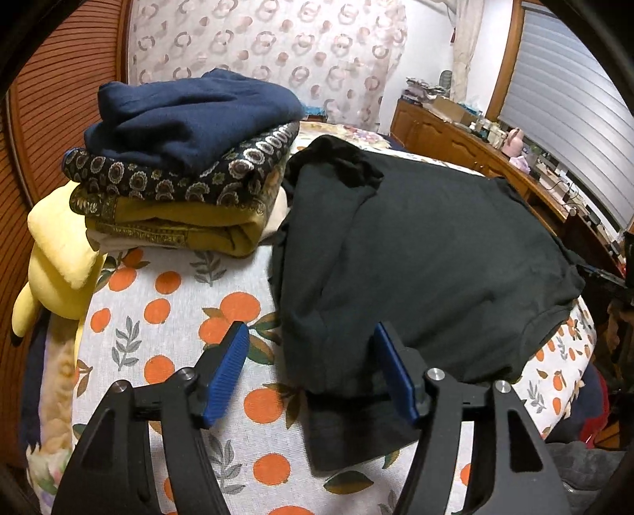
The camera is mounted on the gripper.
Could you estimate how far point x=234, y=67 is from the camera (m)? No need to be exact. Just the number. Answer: 1.28
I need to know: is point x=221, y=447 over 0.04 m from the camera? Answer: yes
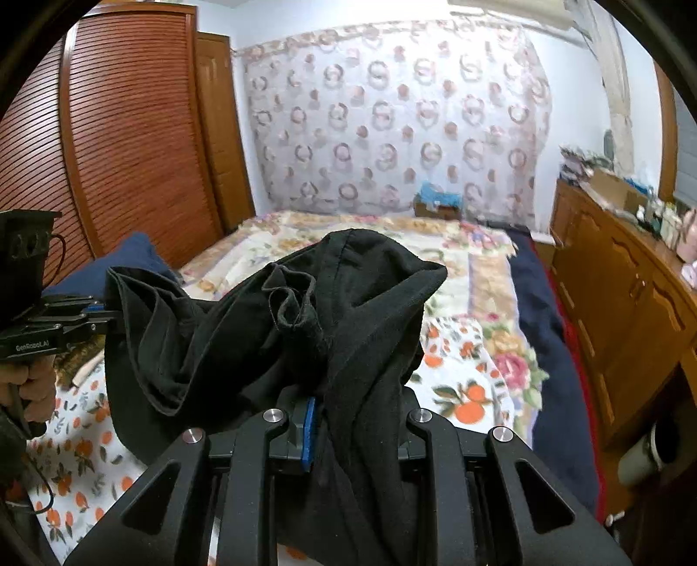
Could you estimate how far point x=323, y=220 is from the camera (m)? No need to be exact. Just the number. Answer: 1.30
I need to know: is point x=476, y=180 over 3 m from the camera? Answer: no
